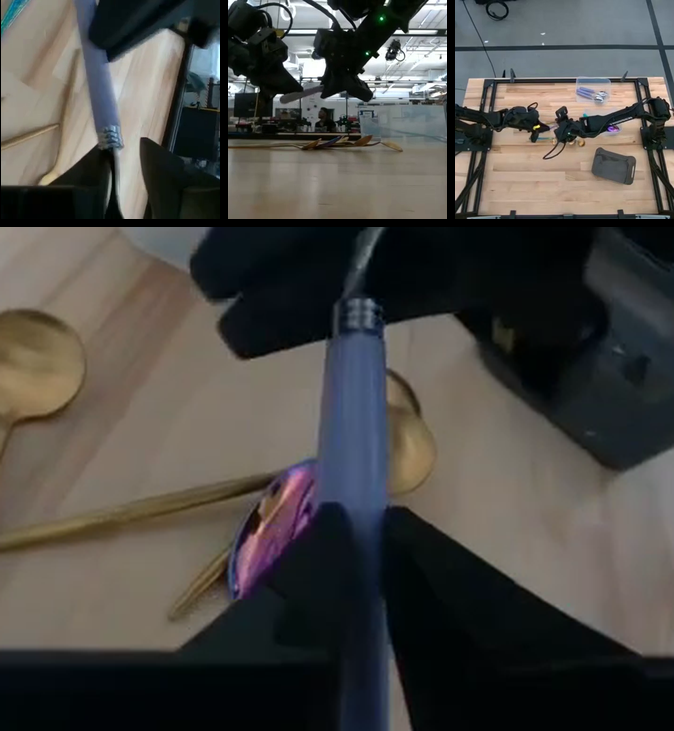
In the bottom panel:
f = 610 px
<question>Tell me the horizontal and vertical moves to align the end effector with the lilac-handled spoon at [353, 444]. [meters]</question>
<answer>0.003 left and 0.014 up</answer>
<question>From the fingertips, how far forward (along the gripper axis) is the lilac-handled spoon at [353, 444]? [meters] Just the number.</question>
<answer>0.011</answer>
